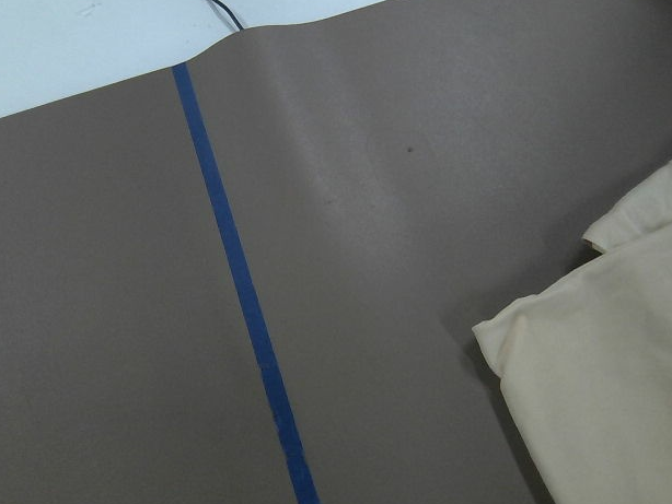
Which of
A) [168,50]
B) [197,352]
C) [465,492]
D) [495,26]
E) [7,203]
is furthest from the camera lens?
[168,50]

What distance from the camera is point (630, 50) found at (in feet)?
1.095

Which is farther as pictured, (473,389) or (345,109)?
(345,109)

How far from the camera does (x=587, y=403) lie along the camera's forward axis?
0.260 metres

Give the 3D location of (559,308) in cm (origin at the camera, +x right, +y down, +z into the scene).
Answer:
(12.0, 3.1, 27.2)

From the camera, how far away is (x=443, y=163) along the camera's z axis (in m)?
0.311

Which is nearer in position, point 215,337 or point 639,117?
point 215,337

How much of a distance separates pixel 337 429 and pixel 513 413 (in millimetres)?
91

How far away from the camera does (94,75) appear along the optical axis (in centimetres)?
47.0

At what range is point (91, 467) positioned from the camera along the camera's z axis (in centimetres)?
26.2

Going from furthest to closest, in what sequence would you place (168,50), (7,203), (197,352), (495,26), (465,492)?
(168,50) > (495,26) > (7,203) > (197,352) > (465,492)

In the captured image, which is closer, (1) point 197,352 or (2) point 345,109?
(1) point 197,352

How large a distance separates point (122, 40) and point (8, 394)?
1.142ft

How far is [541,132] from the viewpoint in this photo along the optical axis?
31.6 centimetres

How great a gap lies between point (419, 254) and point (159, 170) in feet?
0.554

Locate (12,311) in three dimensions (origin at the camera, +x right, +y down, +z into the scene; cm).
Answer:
(-18.5, 3.4, 29.2)

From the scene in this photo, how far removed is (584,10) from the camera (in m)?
0.347

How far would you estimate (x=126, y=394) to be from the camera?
0.897 feet

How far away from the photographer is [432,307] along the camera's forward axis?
0.282 meters

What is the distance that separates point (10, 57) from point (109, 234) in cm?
30.3

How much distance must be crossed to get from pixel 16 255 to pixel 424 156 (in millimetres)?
252

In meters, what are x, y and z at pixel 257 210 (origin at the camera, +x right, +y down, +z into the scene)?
(-0.047, -0.025, 0.306)

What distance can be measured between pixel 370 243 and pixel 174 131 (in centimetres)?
14.7
